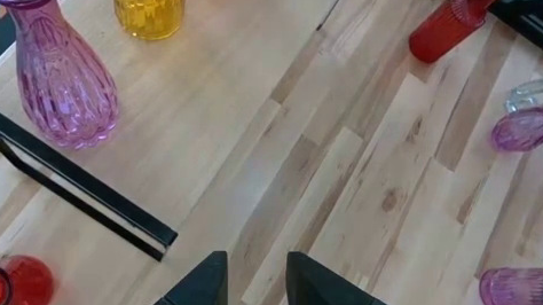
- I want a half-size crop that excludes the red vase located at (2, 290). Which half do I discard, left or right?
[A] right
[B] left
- [B]
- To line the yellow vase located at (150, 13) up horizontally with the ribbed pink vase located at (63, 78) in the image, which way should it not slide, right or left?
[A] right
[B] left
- [A]
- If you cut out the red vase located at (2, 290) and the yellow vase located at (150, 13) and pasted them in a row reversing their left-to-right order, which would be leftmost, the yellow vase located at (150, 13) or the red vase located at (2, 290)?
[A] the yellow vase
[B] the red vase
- [A]
